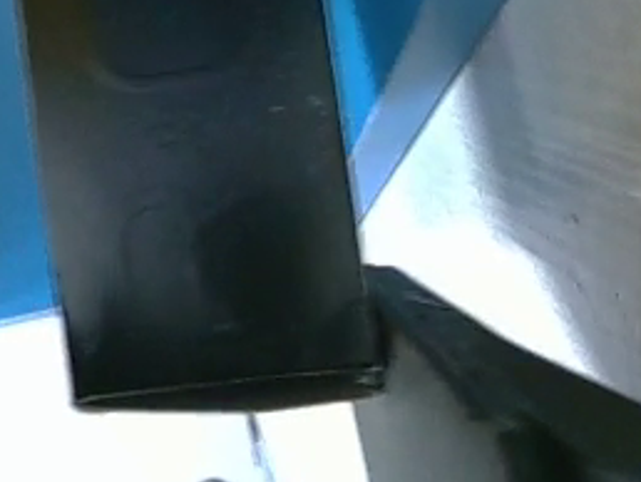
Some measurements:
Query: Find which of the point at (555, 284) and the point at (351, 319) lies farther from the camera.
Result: point at (555, 284)
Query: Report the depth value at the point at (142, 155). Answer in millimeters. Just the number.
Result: 120
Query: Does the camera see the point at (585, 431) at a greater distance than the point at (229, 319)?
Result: no
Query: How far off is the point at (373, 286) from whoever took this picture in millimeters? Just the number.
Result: 135
